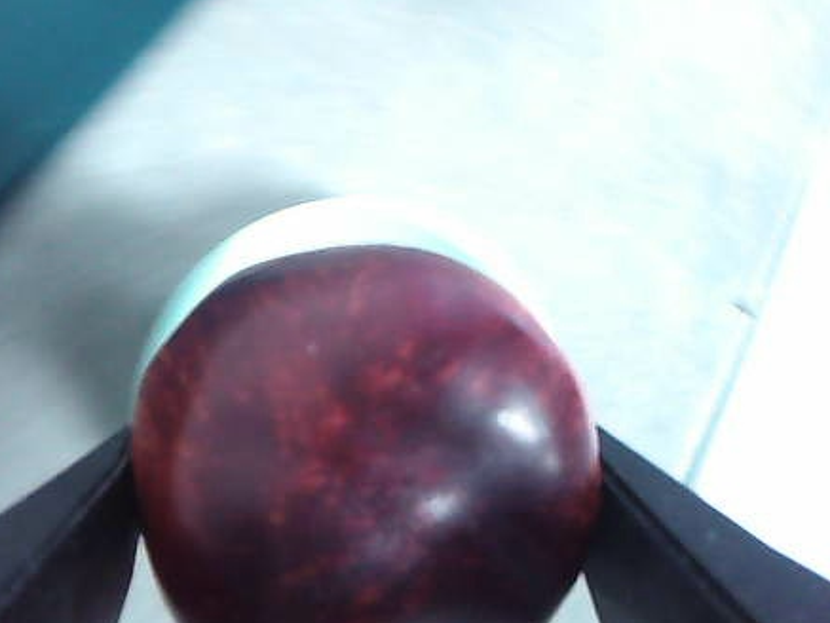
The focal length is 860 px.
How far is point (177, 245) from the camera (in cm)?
29.8
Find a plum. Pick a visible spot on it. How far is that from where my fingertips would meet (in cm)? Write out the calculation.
Where the fingertips would meet: at (366, 447), depth ≈ 12.3 cm
Plum: at (367, 468), depth ≈ 9.2 cm
Forward = object depth − fingertip depth = 9.2 − 12.3 = -3.1 cm
Right of the fingertips ≈ 0.0 cm
Down from the fingertips ≈ -0.5 cm
Straight-line distance = √(forward² + right² + down²) = √((-3.1)² + 0.0² + (-0.5)²) = 3.1 cm
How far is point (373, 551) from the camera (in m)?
0.091
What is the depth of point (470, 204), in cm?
33.8
